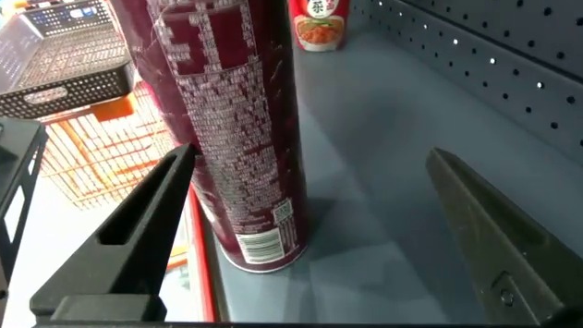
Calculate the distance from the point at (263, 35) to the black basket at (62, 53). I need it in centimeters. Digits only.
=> 105.9
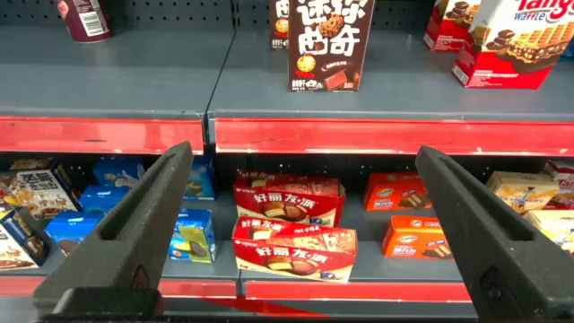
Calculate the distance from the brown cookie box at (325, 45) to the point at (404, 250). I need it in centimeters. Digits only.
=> 49.0
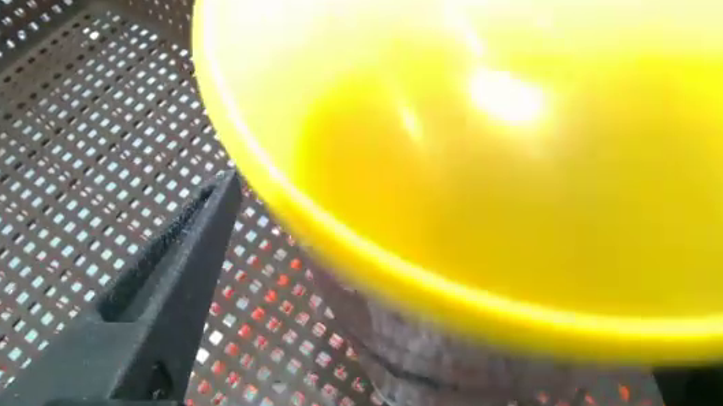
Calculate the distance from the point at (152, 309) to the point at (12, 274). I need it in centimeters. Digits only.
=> 26.5
